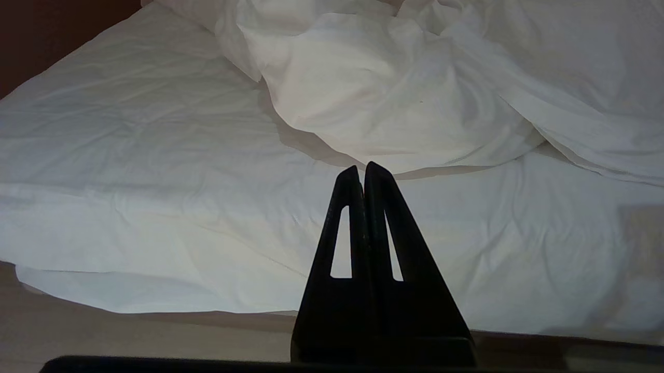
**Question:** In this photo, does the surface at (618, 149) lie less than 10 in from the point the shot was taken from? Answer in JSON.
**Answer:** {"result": false}

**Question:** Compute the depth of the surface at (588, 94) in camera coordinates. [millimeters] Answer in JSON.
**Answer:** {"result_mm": 418}

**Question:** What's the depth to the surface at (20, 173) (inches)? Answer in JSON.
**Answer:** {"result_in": 20.2}

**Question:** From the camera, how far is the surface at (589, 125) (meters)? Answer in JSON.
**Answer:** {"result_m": 0.410}

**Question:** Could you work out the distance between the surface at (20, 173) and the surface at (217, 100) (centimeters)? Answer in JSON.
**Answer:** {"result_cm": 31.8}

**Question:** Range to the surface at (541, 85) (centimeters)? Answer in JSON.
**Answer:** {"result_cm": 40.2}

